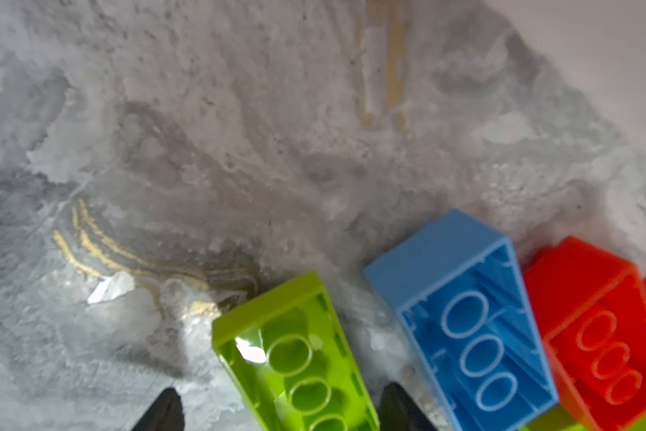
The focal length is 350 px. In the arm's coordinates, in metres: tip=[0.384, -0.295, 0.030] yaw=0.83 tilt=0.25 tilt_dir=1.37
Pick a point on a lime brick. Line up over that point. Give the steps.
Lime brick: pixel (298, 372)
Where the gripper would land: (271, 391)
Error right in the picture: about 0.007 m
Error up in the picture: about 0.007 m
Picture right, in the arm's axes = (cos(yaw), sin(yaw)) = (cos(0.83), sin(0.83)) = (0.675, 0.738)
Picture up, in the arm's axes = (-sin(yaw), cos(yaw)) = (-0.738, 0.675)
Move = error right * picture right + error up * picture up = 0.007 * (0.675, 0.738) + 0.007 * (-0.738, 0.675) = (0.000, 0.010) m
Target = tip + move = (0.384, -0.295) + (0.000, 0.010) = (0.384, -0.285) m
Distance to move = sqrt(0.000^2 + 0.010^2) = 0.010 m
Lined up before moving (within 0.02 m)? 0.010 < 0.02, so yes
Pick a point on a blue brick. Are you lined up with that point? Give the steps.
Blue brick: pixel (463, 334)
Where the gripper would land: (271, 391)
Error right in the picture: about 0.049 m
Error up in the picture: about 0.020 m
Picture right, in the arm's axes = (cos(yaw), sin(yaw)) = (cos(0.83), sin(0.83)) = (0.675, 0.738)
Picture up, in the arm's axes = (-sin(yaw), cos(yaw)) = (-0.738, 0.675)
Move = error right * picture right + error up * picture up = 0.049 * (0.675, 0.738) + 0.020 * (-0.738, 0.675) = (0.018, 0.050) m
Target = tip + move = (0.384, -0.295) + (0.018, 0.050) = (0.402, -0.245) m
Distance to move = sqrt(0.018^2 + 0.050^2) = 0.053 m
Lined up (within 0.02 m)? 0.053 >= 0.02, so no
